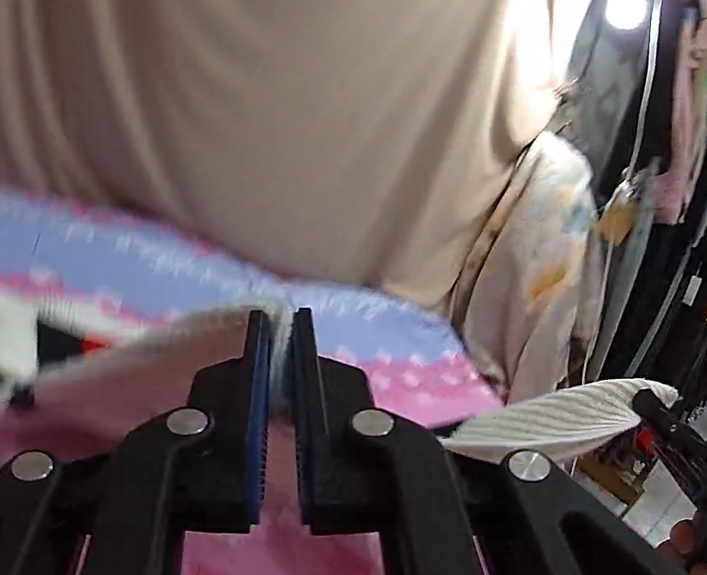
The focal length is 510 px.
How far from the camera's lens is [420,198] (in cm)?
96.3

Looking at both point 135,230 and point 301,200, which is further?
point 301,200

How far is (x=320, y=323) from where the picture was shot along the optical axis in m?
0.85

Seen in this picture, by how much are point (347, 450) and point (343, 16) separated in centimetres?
76.1

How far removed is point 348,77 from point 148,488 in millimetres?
788

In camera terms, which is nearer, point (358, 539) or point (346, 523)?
point (346, 523)

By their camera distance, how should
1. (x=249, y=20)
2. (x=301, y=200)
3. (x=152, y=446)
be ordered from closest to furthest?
(x=152, y=446) < (x=249, y=20) < (x=301, y=200)

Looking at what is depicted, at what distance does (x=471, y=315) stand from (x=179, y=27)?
0.79 metres

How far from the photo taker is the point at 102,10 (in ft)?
1.79

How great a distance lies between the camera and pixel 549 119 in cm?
109.3

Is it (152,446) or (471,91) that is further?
(471,91)

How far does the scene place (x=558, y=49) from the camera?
1.00 m

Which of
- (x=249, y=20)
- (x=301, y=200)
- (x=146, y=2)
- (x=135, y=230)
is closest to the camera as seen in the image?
(x=146, y=2)

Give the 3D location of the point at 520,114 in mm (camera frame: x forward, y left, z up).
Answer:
(1021, -376, 361)

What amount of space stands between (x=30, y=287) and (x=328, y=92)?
530 millimetres

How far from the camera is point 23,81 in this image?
56.5 centimetres

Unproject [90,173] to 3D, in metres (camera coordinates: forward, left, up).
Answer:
(0.707, 0.415, 0.171)

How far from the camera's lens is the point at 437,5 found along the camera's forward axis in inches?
30.83

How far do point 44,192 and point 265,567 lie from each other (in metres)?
0.65

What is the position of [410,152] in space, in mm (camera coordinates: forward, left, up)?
(906, -108, 244)

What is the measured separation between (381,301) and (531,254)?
12.56 inches

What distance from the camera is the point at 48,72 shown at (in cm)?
57.9

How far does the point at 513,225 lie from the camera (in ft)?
3.43
